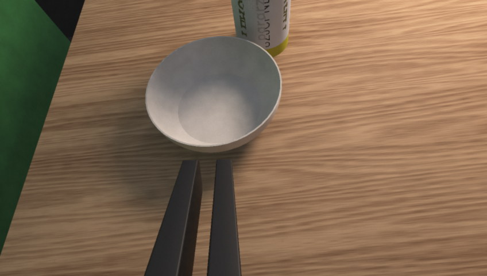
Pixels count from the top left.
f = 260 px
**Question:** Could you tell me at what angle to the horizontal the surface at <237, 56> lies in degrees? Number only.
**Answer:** 58

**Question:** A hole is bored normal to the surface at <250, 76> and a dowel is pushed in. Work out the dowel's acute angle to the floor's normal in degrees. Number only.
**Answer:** 36

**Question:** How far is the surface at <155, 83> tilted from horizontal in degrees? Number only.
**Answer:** 83

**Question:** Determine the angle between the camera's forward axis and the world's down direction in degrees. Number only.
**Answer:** 28

